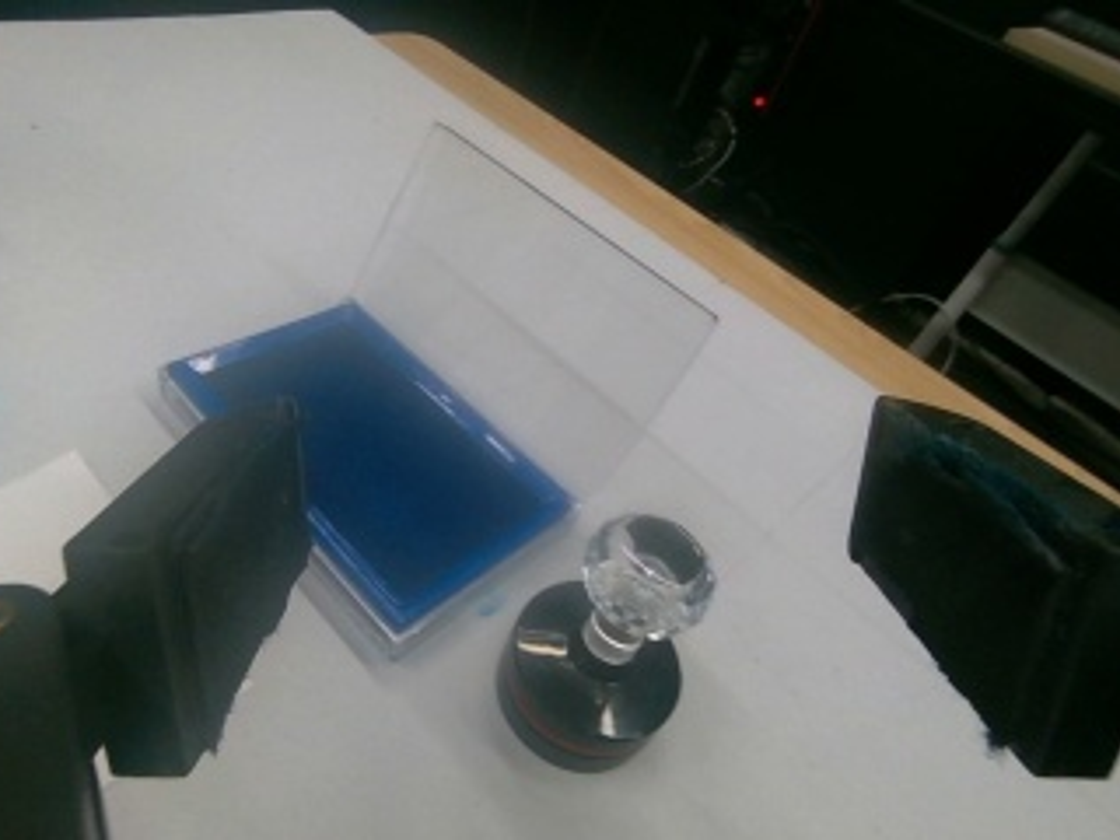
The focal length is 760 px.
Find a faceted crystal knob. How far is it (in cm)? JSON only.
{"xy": [649, 568], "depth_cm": 18.9}
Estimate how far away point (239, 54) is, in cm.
49.9
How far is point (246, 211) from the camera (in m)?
0.378
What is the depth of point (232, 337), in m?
0.312
